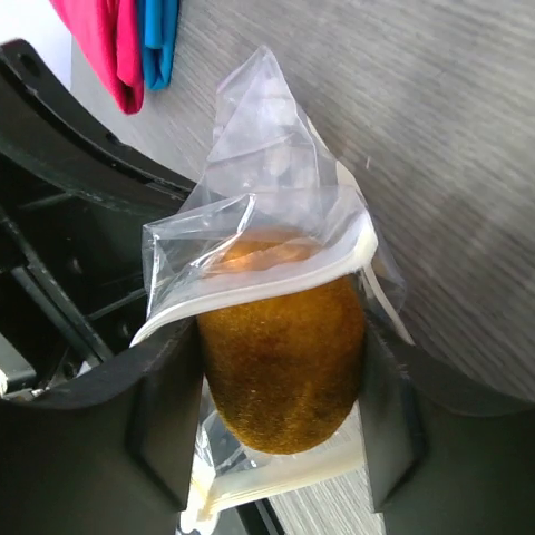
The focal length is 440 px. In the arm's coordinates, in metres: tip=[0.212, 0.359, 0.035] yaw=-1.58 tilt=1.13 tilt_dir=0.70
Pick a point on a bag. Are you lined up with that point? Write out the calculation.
Bag: pixel (272, 175)
Where the gripper would land if lowered vertically: (335, 311)
Error right in the image ~ -0.007 m
Error up in the image ~ 0.049 m
Image right, in the arm's axes = (cos(yaw), sin(yaw)) = (cos(-1.58), sin(-1.58)) = (-0.009, -1.000)
Image up, in the arm's axes = (-sin(yaw), cos(yaw)) = (1.000, -0.009)
Move = error right * image right + error up * image up = -0.007 * (-0.009, -1.000) + 0.049 * (1.000, -0.009) = (0.049, 0.007) m
New position = tip + move = (0.212, 0.359) + (0.049, 0.007) = (0.261, 0.366) m
Distance to move = sqrt(0.049**2 + 0.007**2) = 0.049 m
Lined up (within 0.02 m)? 0.049 >= 0.02, so no
